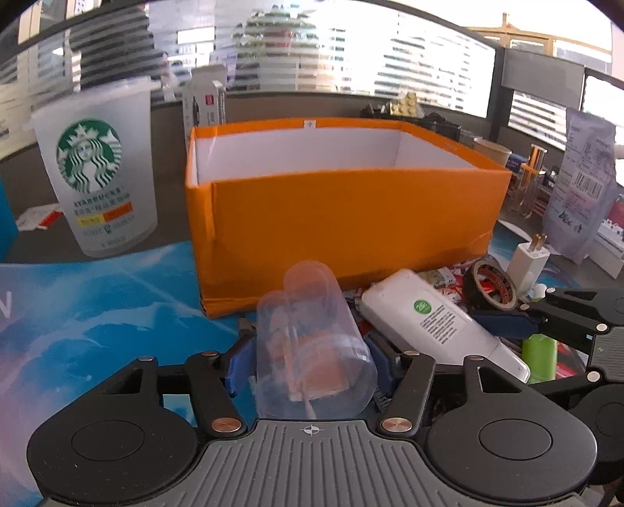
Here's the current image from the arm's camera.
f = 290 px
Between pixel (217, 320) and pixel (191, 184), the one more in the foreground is pixel (191, 184).
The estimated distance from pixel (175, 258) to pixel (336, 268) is 15.7 cm.
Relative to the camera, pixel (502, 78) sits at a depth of 50.5 cm.
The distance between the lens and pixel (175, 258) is 25.9 cm.
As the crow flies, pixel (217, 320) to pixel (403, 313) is 13.1 cm.
